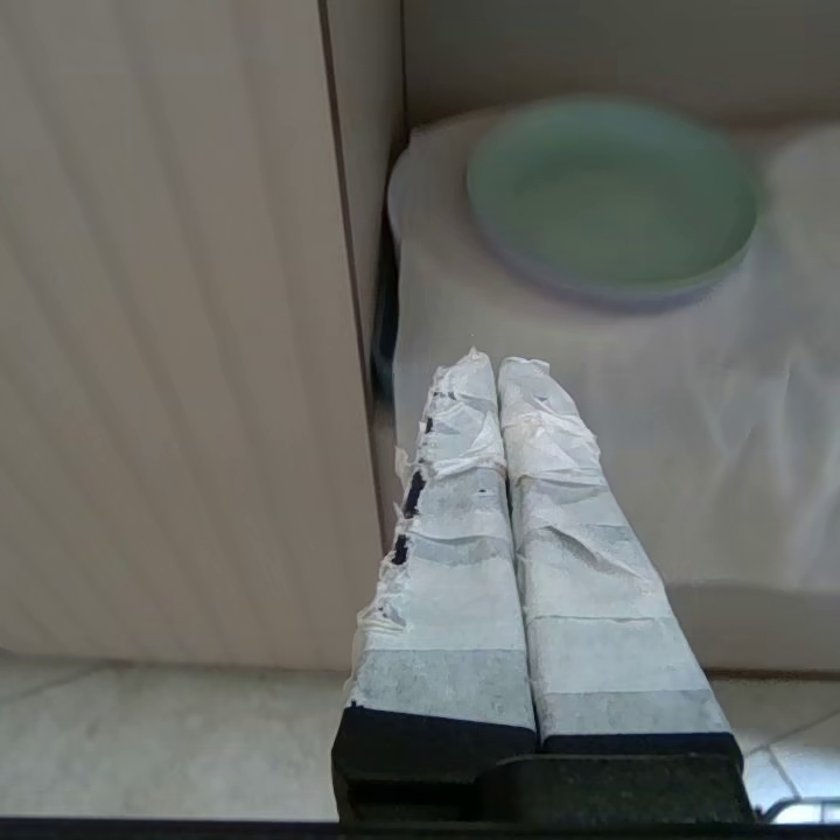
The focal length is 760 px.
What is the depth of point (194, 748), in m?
0.74
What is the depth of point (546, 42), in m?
0.62
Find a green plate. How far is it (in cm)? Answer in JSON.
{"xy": [609, 188], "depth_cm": 52.5}
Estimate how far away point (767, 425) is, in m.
0.45
